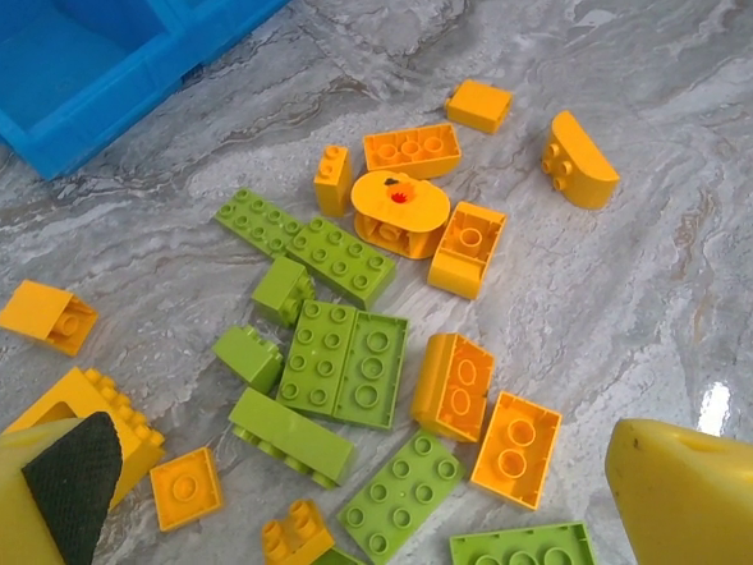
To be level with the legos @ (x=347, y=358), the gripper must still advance 162 millimetres.
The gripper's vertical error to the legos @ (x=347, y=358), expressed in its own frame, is 101 millimetres down.
